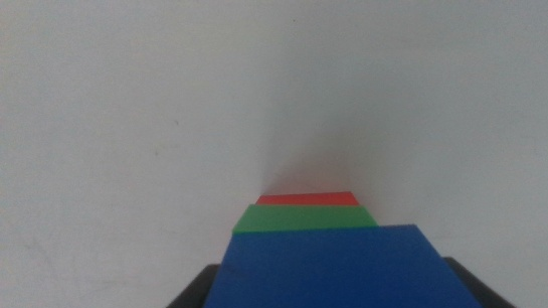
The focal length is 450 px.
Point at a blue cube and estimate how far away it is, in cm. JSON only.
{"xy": [336, 295], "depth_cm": 11.9}
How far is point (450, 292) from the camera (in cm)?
10.1
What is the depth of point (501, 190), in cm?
26.0
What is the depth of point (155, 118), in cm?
24.2
